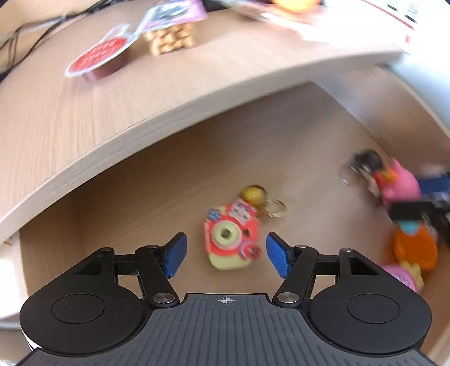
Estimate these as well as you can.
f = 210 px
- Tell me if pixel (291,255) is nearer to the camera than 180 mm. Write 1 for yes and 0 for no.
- 1
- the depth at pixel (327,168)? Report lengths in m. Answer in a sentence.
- Along the camera's viewing axis, pixel (327,168) is 0.235 m out.
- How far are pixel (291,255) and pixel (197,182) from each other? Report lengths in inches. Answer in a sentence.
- The vector from pixel (291,255) to pixel (197,182) has a length of 6.1 in.
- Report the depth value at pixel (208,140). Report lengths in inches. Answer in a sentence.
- Along the camera's viewing axis, pixel (208,140) is 10.1 in out.
